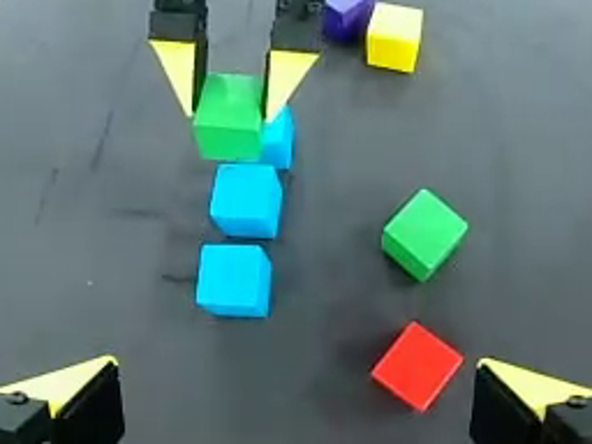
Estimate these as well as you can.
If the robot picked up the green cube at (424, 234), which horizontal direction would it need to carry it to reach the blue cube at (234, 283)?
left

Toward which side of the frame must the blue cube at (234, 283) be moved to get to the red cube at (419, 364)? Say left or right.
right

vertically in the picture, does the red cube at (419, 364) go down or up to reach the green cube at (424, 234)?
up

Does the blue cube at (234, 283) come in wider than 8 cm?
No

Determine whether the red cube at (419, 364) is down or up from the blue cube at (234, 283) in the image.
down

